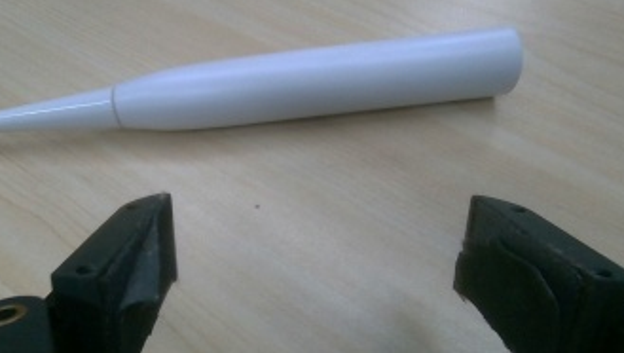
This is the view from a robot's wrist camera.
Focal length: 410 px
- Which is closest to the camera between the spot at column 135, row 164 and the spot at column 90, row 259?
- The spot at column 90, row 259.
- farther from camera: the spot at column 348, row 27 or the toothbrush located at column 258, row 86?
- The spot at column 348, row 27.
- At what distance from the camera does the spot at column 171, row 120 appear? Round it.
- 15 cm.
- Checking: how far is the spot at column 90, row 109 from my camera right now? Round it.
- 15 cm.
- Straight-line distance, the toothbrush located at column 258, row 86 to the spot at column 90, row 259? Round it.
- 10 cm.
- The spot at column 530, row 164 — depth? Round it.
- 16 cm.
